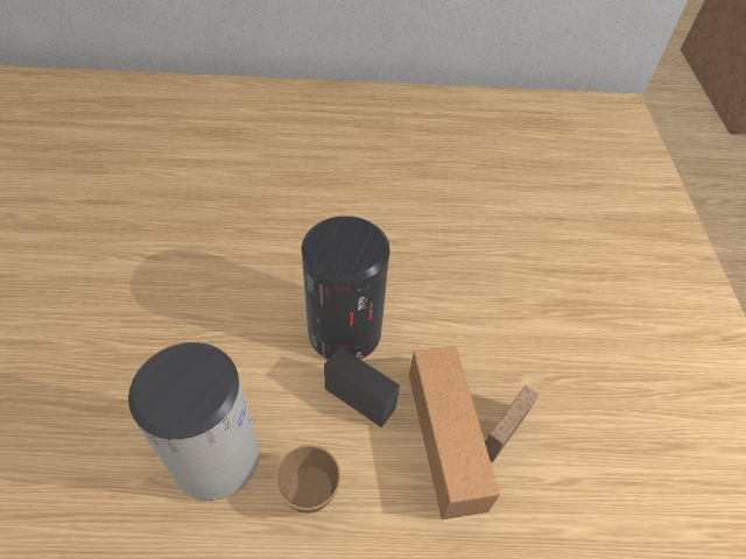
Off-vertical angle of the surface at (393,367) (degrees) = 90
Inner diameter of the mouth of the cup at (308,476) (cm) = 4
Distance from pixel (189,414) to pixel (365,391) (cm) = 14
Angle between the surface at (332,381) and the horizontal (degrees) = 90
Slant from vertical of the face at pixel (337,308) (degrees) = 0
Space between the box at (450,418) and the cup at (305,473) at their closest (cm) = 7
